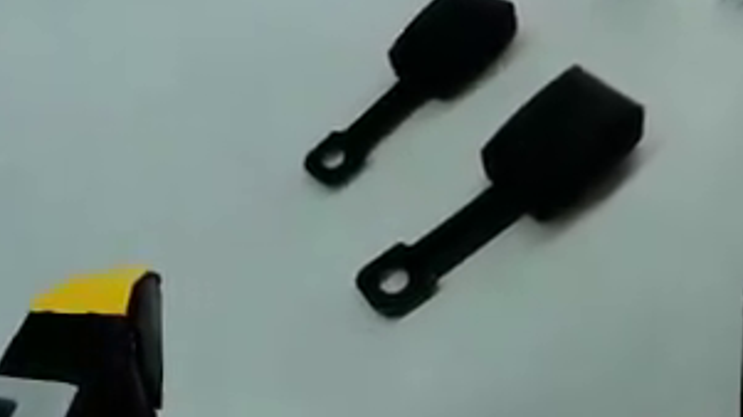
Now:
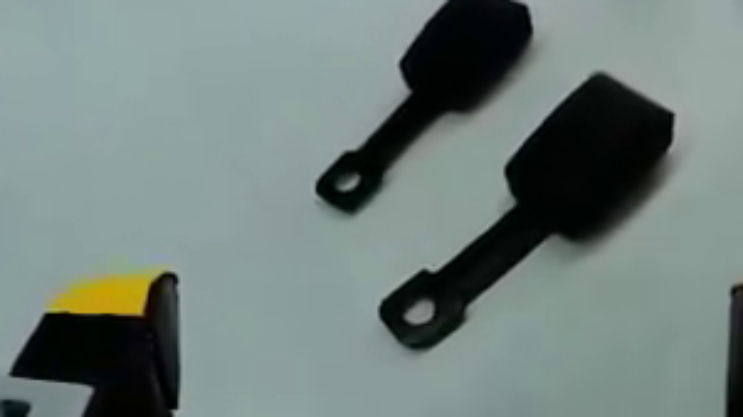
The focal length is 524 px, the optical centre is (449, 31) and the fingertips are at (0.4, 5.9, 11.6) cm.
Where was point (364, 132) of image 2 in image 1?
[351, 114]
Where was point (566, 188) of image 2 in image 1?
[539, 173]
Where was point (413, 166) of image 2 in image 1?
[396, 147]
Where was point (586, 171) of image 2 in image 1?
[558, 158]
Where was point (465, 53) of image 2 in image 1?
[452, 45]
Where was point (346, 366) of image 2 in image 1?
[322, 332]
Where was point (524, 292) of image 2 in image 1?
[496, 267]
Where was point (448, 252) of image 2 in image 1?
[423, 228]
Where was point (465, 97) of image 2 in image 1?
[449, 86]
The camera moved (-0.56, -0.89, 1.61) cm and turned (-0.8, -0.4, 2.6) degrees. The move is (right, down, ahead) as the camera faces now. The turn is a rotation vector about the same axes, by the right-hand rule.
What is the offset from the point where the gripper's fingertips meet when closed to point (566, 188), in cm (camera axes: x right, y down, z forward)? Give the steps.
In image 1: (539, 173)
Lens distortion: too large to triangulate
Depth by eye ≈ 21.7 cm
Right of the camera ≈ 5.1 cm
Down from the camera ≈ 6.9 cm
From the fingertips = (right, down, depth) − fingertips = (5.1, 6.9, 21.7) − (0.4, 5.9, 11.6) = (4.7, 1.0, 10.1) cm
Would closing now pinch that exact spot? no
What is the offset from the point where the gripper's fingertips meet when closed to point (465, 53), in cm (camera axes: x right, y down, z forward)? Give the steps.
In image 1: (452, 45)
Lens distortion: small
Corrected for the turn = (452, 45) rotated by (0.8, 0.4, -2.6) degrees = (456, 37)
Disparity in y = 37 − 53 = -16 px
Pixels from centre = 37 − 31 = 6 px
Depth = (focal length × move down − pixels from centre × move ahead) / disparity = (524 × (-0.89) − 6 × 1.61) / (-16) = (-466.36 − 9.66) / (-16) = -476.02 / (-16) = 29.8 cm
Right of the camera = (x − centre x) × depth / focal length = (465 − 449) × 29.8 / 524 = 0.9 cm
Down from the camera = (y − centre y) × depth / focal length = (53 − 31) × 29.8 / 524 = 1.3 cm
From the fingertips = (right, down, depth) − fingertips = (0.9, 1.3, 29.8) − (0.4, 5.9, 11.6) = (0.5, -4.6, 18.2) cm
Would closing now pinch that exact spot? no
